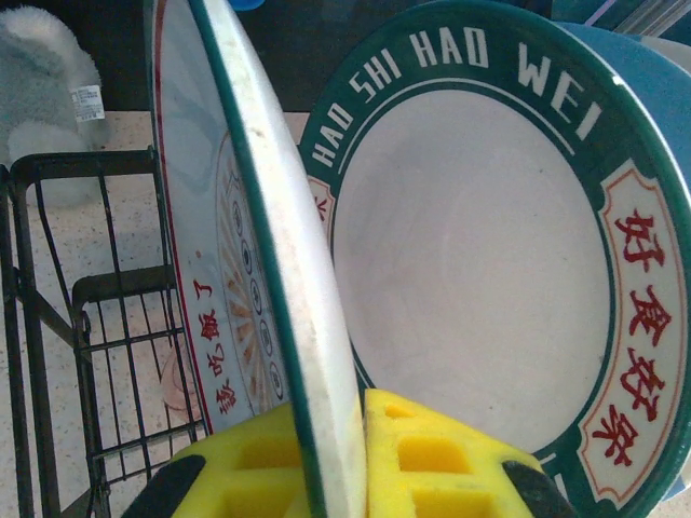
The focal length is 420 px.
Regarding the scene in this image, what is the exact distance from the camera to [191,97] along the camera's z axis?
14.3cm

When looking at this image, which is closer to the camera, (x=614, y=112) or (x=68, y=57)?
(x=614, y=112)

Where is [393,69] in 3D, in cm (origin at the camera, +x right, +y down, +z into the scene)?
(2.0, -7.8, 17.2)

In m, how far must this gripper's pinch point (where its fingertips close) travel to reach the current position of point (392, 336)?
0.120

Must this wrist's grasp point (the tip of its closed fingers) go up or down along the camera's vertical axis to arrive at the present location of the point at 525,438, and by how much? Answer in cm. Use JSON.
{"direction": "down", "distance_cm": 2.7}

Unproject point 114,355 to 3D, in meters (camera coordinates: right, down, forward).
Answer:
(-0.210, 0.089, 0.381)

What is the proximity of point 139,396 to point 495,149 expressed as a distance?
367 mm

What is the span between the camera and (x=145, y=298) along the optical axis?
16.10 inches

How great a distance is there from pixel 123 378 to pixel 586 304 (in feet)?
1.258

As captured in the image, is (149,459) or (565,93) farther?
(149,459)

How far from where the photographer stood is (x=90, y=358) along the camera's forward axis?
35.8 cm

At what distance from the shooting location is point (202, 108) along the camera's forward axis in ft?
0.466

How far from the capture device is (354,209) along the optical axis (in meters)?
0.226

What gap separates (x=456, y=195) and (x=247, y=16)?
363 millimetres

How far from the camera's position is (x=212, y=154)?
0.157 metres

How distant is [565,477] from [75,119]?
0.403 m

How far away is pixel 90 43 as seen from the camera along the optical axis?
0.395 meters

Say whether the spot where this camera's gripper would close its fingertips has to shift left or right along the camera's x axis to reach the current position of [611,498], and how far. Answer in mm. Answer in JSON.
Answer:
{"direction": "right", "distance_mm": 69}

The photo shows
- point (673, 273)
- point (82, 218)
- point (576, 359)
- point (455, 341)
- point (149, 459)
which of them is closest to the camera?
point (673, 273)

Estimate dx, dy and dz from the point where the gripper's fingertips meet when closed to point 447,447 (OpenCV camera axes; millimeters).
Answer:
(15, -3, -25)

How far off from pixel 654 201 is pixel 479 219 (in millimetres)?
68

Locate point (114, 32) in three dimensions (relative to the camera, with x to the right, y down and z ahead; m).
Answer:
(-0.218, -0.213, 0.393)

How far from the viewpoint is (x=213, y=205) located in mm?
177

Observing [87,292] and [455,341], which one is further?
[87,292]

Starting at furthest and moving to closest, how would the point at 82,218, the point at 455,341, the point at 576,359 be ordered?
the point at 82,218 → the point at 455,341 → the point at 576,359

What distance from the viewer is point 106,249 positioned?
0.414 m

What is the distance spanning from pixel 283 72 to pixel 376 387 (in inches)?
16.44
